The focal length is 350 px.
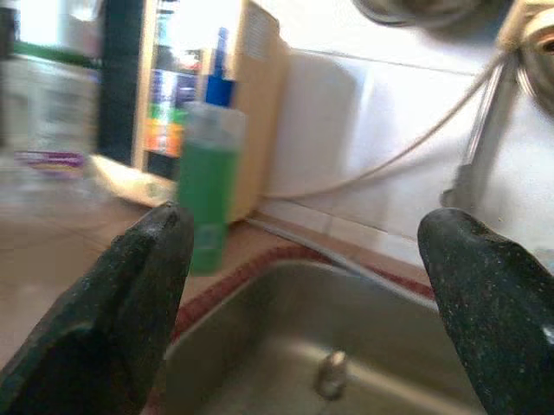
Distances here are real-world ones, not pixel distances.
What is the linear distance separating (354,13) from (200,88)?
26.2cm

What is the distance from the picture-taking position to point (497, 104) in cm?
42.5

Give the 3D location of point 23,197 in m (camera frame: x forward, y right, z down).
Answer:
(0.426, -0.310, -0.006)

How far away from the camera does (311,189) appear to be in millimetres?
560

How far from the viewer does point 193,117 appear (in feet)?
1.057

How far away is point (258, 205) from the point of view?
1.951ft

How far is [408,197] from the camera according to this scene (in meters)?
0.506

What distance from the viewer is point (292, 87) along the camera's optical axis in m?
0.546

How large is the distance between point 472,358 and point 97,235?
41.3 cm

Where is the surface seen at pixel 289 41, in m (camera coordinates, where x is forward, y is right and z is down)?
(0.539, 0.019, -0.250)

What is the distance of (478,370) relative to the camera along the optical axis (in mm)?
73

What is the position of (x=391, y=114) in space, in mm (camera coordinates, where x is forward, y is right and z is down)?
(497, 163, -126)

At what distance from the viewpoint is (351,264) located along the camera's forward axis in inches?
18.46

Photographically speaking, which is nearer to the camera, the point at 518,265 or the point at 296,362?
the point at 518,265

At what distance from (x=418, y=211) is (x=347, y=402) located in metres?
0.276

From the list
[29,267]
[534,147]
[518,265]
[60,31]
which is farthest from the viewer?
[60,31]

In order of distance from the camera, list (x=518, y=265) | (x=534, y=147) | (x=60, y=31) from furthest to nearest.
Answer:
(x=60, y=31) → (x=534, y=147) → (x=518, y=265)

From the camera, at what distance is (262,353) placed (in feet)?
1.527

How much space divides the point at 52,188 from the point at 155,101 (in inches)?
6.83

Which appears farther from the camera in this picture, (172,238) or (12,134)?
(12,134)

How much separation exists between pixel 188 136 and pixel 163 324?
27.2cm

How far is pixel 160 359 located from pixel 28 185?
45.8 centimetres

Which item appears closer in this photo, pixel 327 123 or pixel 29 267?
pixel 29 267
